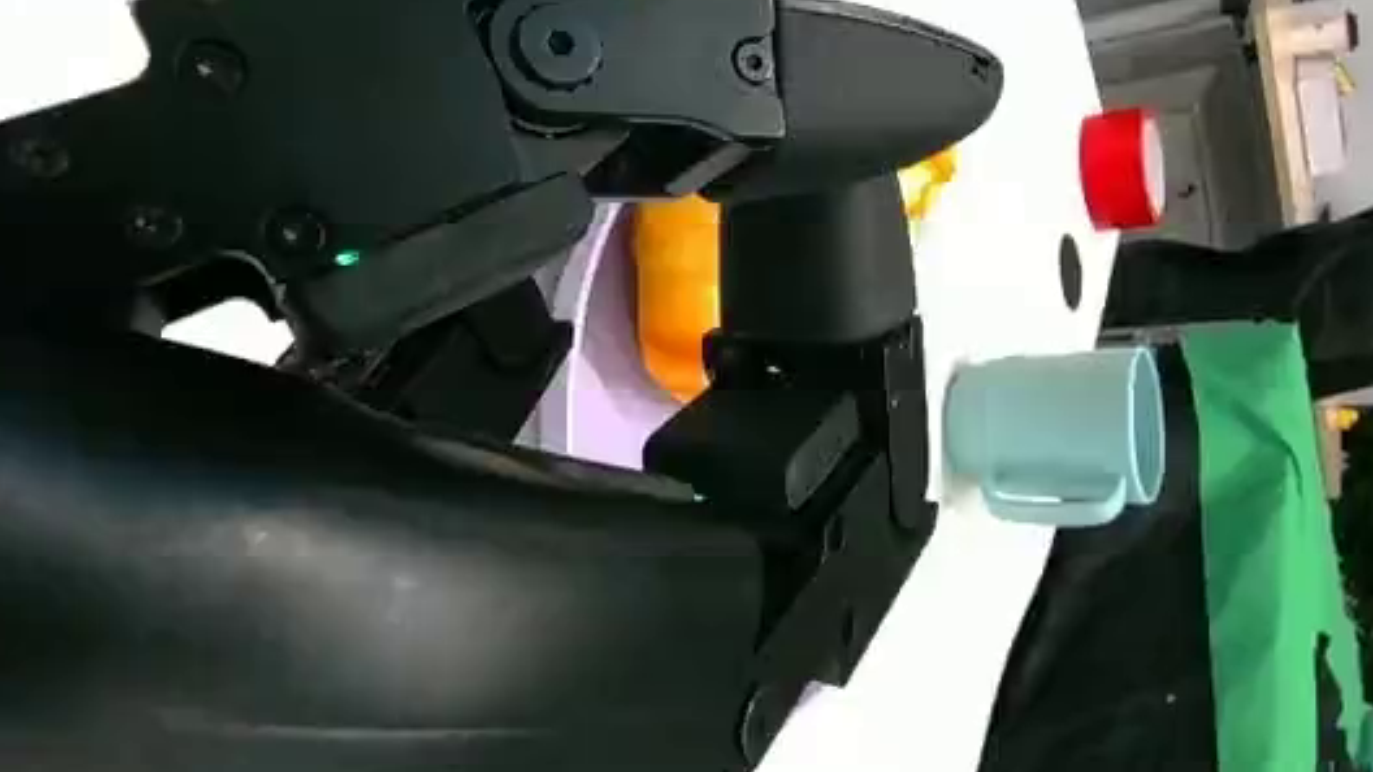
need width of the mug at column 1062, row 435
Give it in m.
That'd be about 0.112 meters.
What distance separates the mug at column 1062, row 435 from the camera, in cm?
Maybe 48.0 centimeters.
